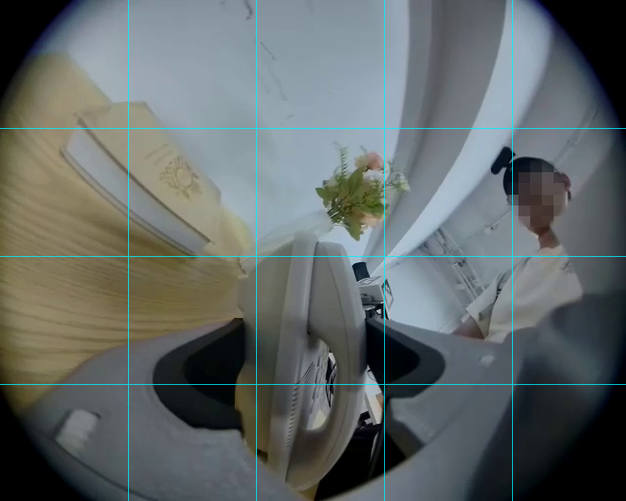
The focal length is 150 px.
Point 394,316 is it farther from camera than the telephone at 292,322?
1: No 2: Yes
2: Yes

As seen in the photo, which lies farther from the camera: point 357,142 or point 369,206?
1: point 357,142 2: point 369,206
1: point 357,142

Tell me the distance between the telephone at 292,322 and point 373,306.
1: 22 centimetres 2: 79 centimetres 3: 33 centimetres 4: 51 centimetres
1: 22 centimetres

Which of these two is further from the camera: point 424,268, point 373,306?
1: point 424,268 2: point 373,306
1: point 424,268

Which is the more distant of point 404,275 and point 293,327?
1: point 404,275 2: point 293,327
1: point 404,275

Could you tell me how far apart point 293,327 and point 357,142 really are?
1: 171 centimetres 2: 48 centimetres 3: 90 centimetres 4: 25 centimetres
2: 48 centimetres

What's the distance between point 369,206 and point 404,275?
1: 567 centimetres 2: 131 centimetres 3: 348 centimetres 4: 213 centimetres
3: 348 centimetres

